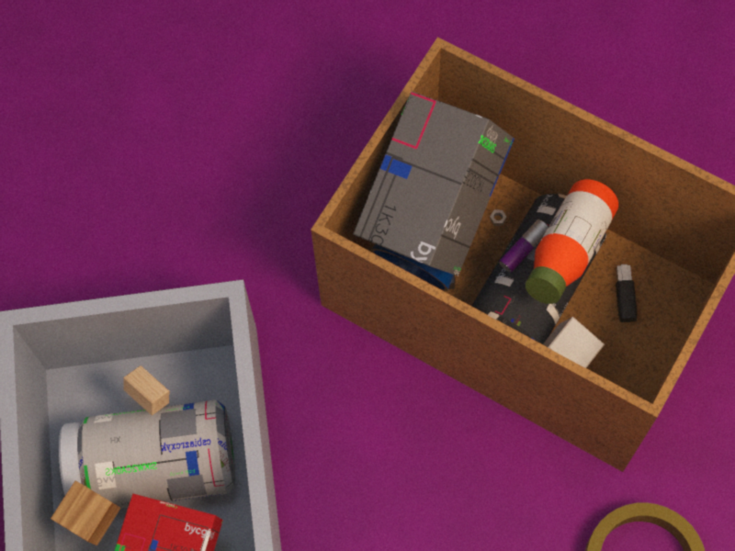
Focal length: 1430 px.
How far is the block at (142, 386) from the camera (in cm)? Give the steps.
Physical size ≈ 4.0 cm
Edges: (128, 374), (164, 406)
Size in pixels = √((164 - 128)² + (406 - 374)²) = 48 px
Depth = focal length · physical size / size in pixels = 1430 · 4.0 / 48 = 119.2 cm
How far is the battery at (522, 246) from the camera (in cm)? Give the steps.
Physical size ≈ 5.3 cm
Edges: (503, 268), (545, 223)
Size in pixels = √((545 - 503)² + (268 - 223)²) = 62 px
Depth = focal length · physical size / size in pixels = 1430 · 5.3 / 62 = 122.2 cm
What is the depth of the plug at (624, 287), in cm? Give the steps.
Physical size ≈ 5.2 cm
Edges: (622, 264), (628, 321)
Size in pixels = √((628 - 622)² + (321 - 264)²) = 57 px
Depth = focal length · physical size / size in pixels = 1430 · 5.2 / 57 = 130.5 cm
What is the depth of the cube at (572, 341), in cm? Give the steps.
Physical size ≈ 3.9 cm
Edges: (555, 328), (592, 358)
Size in pixels = √((592 - 555)² + (358 - 328)²) = 48 px
Depth = focal length · physical size / size in pixels = 1430 · 3.9 / 48 = 116.2 cm
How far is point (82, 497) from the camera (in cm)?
110.6
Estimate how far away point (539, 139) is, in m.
1.213
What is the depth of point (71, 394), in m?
1.241
